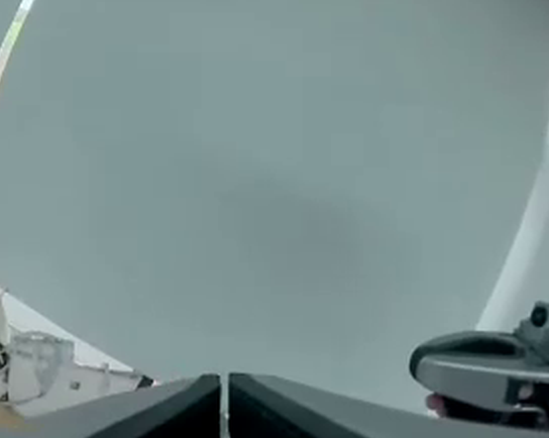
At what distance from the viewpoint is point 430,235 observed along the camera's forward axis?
88.6 cm

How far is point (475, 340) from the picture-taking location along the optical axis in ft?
0.676

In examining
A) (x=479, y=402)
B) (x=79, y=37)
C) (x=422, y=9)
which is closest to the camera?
(x=479, y=402)

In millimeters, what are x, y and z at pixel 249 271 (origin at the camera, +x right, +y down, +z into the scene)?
(-70, 148, 844)

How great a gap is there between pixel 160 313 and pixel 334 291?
0.514 meters

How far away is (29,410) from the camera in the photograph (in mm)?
600

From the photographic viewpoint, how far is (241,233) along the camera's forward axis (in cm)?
83.3

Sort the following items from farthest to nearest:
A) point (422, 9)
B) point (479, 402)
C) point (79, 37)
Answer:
point (422, 9)
point (79, 37)
point (479, 402)

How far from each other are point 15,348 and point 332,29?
1.272m

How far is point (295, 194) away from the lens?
32.97 inches

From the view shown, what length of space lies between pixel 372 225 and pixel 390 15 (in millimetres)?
638

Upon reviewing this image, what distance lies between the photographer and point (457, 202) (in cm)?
88.7

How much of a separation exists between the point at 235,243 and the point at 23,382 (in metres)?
0.722

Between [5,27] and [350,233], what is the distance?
130.7 centimetres

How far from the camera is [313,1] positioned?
2.602 ft

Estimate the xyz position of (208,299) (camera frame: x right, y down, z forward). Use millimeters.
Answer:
(-186, 233, 842)

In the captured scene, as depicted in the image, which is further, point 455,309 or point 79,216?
point 455,309

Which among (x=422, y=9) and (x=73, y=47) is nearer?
(x=73, y=47)

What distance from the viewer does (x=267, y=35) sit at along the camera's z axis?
791 millimetres

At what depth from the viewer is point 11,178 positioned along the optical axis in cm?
75.7

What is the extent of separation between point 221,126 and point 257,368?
0.721 meters

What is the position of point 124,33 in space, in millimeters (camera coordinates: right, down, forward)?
(-426, -554, 748)

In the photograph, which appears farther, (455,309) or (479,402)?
(455,309)
